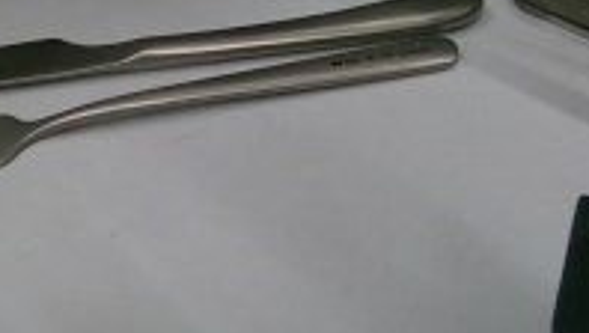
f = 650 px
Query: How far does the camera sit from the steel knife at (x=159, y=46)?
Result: It's about 20.2cm away.
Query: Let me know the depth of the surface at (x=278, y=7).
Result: About 22.1cm from the camera.
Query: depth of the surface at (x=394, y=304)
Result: 14.9cm or so.
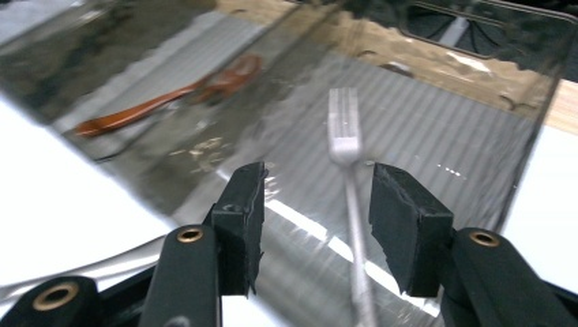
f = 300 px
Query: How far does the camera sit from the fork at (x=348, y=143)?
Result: It's about 24.0cm away.
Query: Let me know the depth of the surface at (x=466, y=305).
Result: About 6.1cm from the camera.
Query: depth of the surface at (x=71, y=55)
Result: 34.7cm or so.
